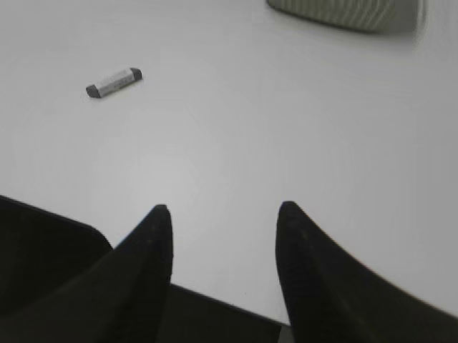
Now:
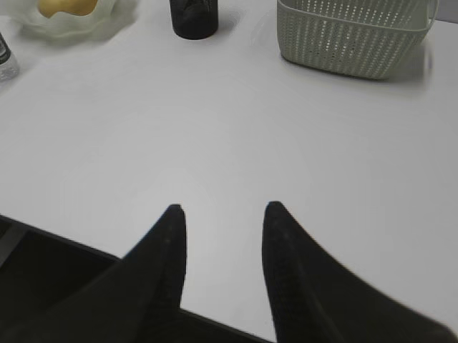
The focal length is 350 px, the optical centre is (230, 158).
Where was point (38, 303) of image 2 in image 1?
[8, 272]
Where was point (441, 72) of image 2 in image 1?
[435, 24]
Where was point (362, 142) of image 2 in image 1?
[349, 101]
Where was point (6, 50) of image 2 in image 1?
out of view
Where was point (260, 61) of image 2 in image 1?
[244, 7]
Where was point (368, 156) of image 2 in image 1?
[354, 116]
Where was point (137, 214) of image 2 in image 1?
[110, 179]
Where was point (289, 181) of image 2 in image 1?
[272, 144]
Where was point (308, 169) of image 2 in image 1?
[291, 130]
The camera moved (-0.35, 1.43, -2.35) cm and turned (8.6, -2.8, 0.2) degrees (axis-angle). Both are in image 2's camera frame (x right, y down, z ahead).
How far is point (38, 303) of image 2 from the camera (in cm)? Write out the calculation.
Same point in image 1: (8, 272)
Lens distortion: small
With the camera's turn undone = (8, 272) rotated by (-8.6, 2.8, -0.2) degrees = (19, 330)
Shift in y = 330 - 303 = 27 px
Pixels from centre = 330 - 158 = 172 px
Depth = (focal length · move down - pixels from centre · move ahead) / shift = (350 · 1.43 - 172 · (-2.35)) / 27 = (500.5 - (-404.2)) / 27 = 904.7 / 27 = 33.5 cm
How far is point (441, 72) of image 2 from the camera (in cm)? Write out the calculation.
Same point in image 1: (435, 24)
Lens distortion: small
With the camera's turn undone = (435, 24) rotated by (-8.6, 2.8, -0.2) degrees = (448, 78)
Shift in x = 448 - 441 = 7 px, too small to triangulate
Depth ≈ 52.0 cm
